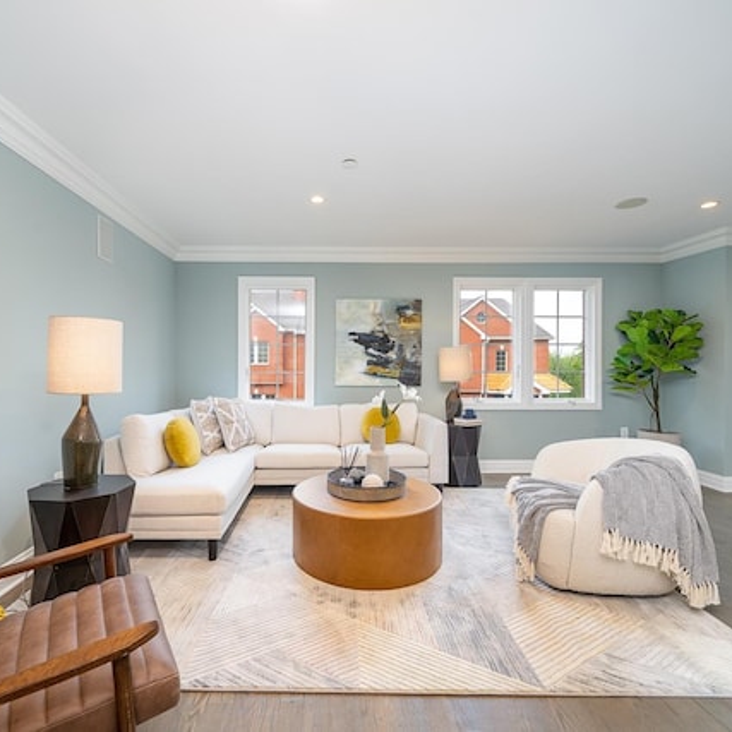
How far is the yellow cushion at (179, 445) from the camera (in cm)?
320.1
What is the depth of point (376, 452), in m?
2.81
